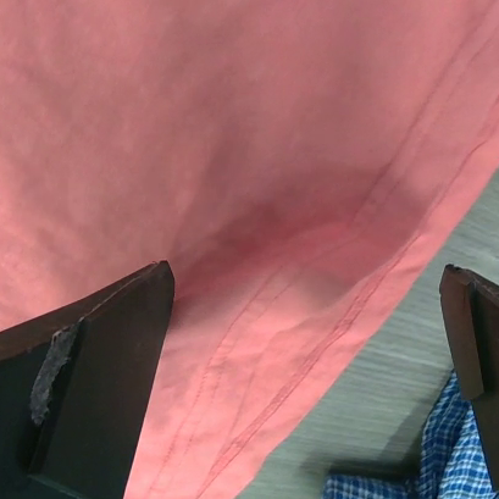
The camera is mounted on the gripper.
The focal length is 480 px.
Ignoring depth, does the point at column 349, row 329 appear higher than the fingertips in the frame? no
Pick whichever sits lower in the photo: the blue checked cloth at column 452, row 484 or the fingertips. the blue checked cloth at column 452, row 484
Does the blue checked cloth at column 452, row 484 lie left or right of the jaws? right
